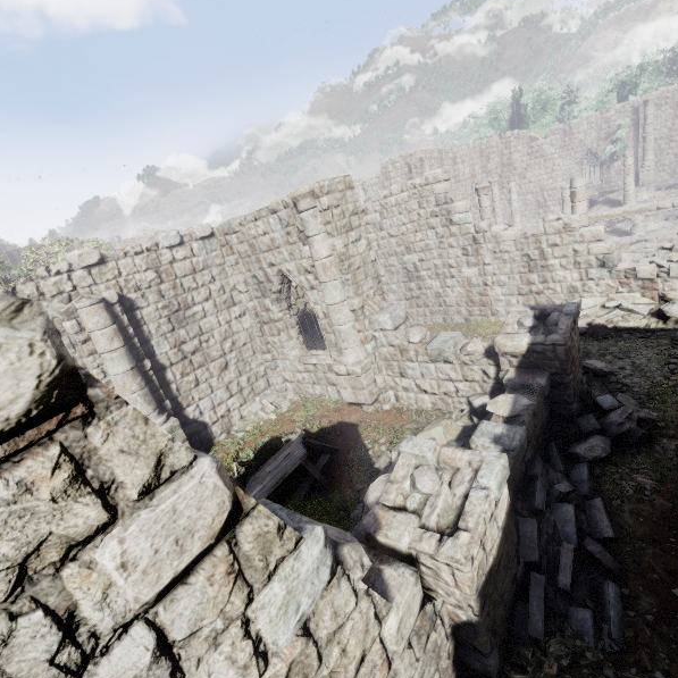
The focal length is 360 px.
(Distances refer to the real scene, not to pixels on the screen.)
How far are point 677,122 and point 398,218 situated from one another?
99.8 feet

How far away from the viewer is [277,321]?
12.5m

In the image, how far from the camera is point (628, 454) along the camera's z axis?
21.6 ft

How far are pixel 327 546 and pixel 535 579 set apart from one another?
12.7ft

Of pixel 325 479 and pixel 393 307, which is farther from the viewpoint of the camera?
pixel 393 307

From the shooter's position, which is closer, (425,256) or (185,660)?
(185,660)

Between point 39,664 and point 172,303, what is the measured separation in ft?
35.2

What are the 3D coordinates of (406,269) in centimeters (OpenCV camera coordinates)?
(301, -311, 1623)

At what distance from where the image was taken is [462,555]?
3.60 m

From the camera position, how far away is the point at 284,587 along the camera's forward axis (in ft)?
7.32

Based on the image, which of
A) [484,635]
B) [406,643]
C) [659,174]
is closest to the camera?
[406,643]

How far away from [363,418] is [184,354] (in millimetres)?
5892

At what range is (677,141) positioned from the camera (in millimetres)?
29061

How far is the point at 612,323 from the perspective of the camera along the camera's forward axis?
1105cm

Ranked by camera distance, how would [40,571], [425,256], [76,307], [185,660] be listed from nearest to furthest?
[40,571] → [185,660] → [76,307] → [425,256]

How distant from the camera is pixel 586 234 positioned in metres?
11.3

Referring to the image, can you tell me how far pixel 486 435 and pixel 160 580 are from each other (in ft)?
18.7

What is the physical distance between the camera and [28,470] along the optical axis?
136 centimetres

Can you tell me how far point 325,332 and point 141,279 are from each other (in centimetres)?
549

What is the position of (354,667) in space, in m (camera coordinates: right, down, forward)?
(0.12, 2.55, 2.84)

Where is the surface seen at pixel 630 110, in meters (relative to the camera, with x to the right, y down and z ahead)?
(24.43, -19.12, 30.03)

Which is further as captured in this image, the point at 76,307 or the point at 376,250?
the point at 376,250

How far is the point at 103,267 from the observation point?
9.74 metres
